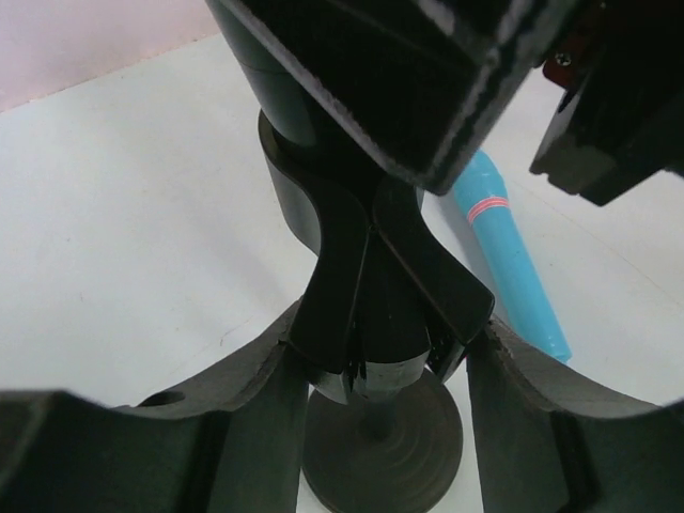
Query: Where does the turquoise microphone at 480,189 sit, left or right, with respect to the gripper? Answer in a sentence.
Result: I'm going with right.
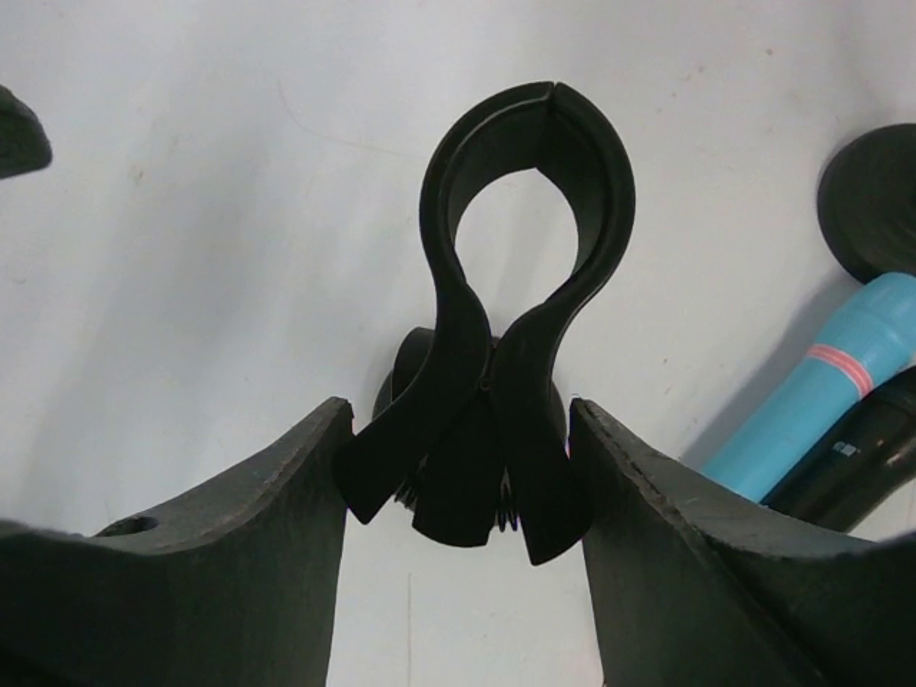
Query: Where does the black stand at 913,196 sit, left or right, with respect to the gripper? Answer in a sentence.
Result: I'm going with right.
